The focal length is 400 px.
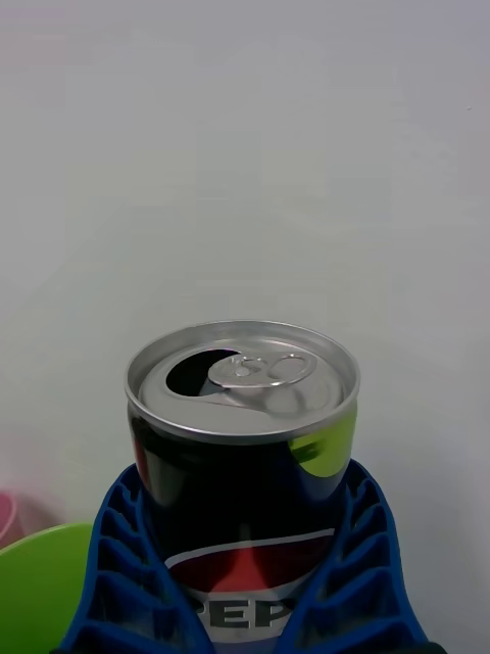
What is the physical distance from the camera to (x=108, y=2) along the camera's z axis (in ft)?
0.719

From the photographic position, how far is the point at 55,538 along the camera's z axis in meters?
0.332

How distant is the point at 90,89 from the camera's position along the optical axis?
232mm

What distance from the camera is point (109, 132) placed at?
0.234 m

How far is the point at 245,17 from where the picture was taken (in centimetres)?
20.1

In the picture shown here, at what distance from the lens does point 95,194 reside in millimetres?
250

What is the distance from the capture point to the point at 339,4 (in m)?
0.188

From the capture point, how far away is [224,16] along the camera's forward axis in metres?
0.203

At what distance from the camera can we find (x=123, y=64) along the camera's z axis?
0.733ft
